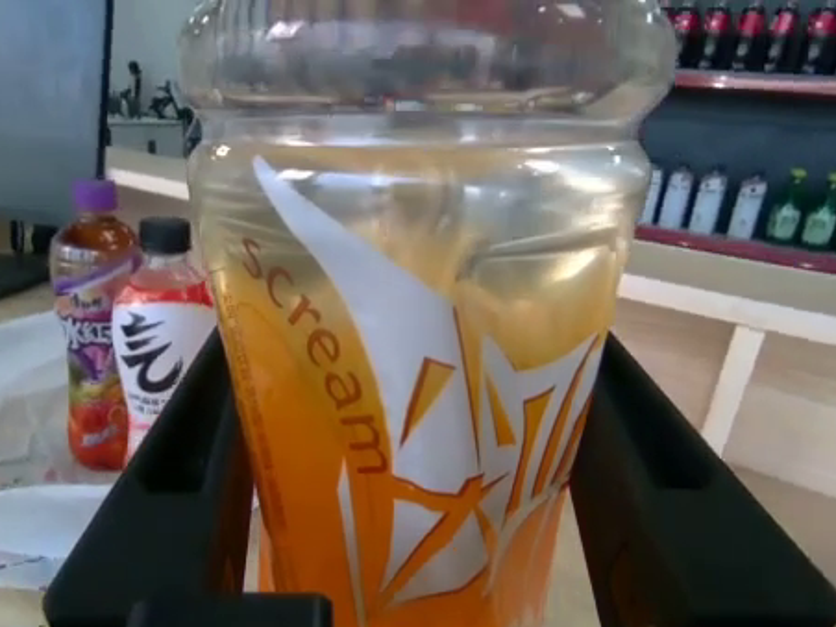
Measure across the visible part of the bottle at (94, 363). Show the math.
Real span ~ 21.4 cm
Edge pixels: (94, 182), (94, 468)
Span in the image = 468 - 182 = 286 px
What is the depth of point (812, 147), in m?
1.698
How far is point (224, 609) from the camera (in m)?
0.062
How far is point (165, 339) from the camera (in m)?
0.351
